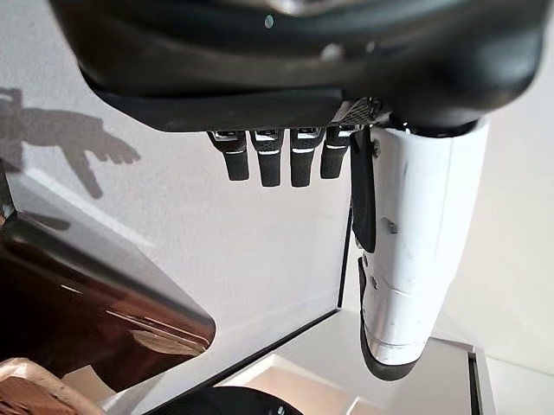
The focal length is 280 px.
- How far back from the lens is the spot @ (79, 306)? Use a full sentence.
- In camera coordinates, the spot @ (79, 306) has a depth of 9.3 in.
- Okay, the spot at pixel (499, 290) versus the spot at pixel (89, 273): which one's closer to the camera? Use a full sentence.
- From the camera's viewpoint, the closer of the spot at pixel (499, 290) and the spot at pixel (89, 273) is the spot at pixel (89, 273).
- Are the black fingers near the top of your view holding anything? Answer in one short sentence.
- No, the black fingers aren't visibly holding anything.
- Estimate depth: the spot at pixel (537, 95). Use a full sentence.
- The spot at pixel (537, 95) sits 38.9 in from the camera.
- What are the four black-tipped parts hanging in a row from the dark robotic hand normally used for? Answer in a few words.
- Gripping and handling objects
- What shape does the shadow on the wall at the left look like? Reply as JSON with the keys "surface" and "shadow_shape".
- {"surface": "wall", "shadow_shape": "robotic arm and hand with fingers"}
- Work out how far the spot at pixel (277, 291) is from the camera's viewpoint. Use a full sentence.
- The spot at pixel (277, 291) sits 38.9 in from the camera.
